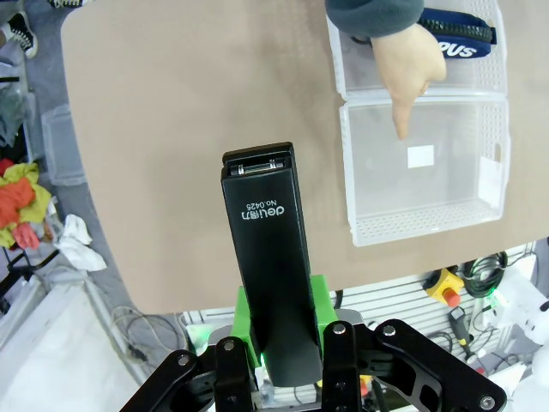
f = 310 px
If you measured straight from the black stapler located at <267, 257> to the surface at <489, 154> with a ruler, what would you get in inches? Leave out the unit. 20.5
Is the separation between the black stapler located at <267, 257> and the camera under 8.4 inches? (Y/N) Y
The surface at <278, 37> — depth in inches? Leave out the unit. 16.2
